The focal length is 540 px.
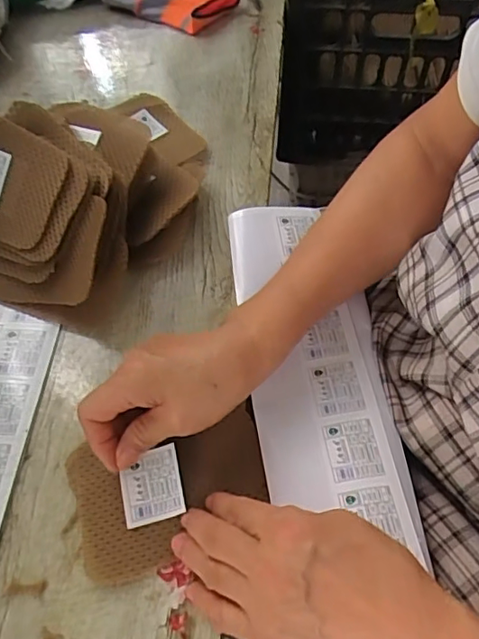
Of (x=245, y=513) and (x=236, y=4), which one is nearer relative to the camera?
(x=245, y=513)

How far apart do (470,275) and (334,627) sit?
0.181 meters

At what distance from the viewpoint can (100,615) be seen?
0.340 meters

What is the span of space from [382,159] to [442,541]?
0.849ft

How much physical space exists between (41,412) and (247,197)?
25.1cm

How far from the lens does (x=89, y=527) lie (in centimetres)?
35.9

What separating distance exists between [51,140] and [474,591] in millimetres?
432

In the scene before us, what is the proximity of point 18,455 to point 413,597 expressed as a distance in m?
0.273

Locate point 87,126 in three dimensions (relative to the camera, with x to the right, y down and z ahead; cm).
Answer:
(-13.4, -17.1, 47.3)

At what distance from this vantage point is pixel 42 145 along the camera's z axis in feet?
1.382

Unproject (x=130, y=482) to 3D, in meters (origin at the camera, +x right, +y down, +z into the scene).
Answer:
(-0.071, 0.106, 0.364)

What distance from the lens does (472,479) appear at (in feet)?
1.064

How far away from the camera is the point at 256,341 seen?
0.347 metres

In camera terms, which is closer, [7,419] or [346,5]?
[7,419]

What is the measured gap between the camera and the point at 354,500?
0.336 metres

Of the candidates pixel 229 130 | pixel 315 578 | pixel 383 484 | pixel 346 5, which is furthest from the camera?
pixel 346 5

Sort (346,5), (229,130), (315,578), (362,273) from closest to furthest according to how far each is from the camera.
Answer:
(315,578)
(362,273)
(229,130)
(346,5)

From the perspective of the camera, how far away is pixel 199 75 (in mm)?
578

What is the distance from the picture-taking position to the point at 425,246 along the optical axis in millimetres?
304

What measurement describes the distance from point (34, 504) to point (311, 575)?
20.4cm

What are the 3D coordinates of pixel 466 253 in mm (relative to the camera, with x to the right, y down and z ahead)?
(115, -34, 265)

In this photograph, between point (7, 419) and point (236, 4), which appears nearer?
point (7, 419)

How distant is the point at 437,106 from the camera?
14.51 inches
